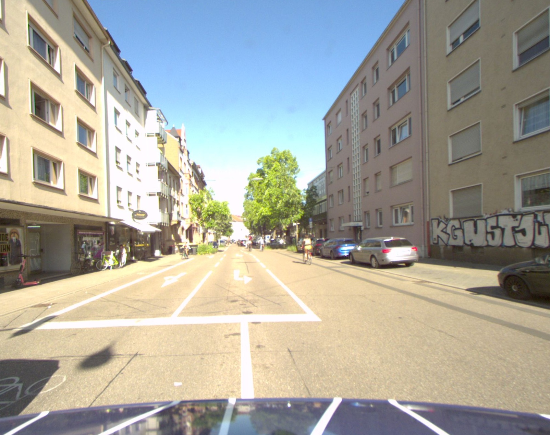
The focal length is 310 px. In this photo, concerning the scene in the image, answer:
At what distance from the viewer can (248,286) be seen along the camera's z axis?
34.8ft

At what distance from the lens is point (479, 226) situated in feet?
50.5

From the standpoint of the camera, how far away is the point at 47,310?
7.48m

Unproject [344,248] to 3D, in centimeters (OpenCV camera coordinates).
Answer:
(432, 207, 2123)

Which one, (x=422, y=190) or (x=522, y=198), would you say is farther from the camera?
(x=422, y=190)

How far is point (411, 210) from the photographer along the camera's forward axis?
69.8ft

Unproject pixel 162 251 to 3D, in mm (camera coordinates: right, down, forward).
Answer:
(-12382, 3737, 32382)

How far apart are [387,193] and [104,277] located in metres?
19.4

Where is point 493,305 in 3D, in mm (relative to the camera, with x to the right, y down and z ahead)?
(5034, 2112, 8015)

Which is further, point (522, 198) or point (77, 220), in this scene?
point (77, 220)

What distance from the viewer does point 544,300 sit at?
7.45m

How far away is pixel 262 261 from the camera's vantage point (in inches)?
852

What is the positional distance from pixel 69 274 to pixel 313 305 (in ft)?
41.0

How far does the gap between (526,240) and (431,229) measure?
18.8ft

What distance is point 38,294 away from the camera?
9525 mm

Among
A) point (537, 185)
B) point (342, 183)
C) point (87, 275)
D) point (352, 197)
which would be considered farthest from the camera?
point (342, 183)

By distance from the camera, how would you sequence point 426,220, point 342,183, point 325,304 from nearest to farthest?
point 325,304 < point 426,220 < point 342,183

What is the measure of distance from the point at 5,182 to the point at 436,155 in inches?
794

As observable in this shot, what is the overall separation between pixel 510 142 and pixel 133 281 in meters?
16.4

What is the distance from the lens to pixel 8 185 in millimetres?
10248

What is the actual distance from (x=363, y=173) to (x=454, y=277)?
16.9m

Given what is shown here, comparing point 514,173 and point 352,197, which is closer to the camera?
point 514,173

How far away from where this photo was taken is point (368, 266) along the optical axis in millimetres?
17518
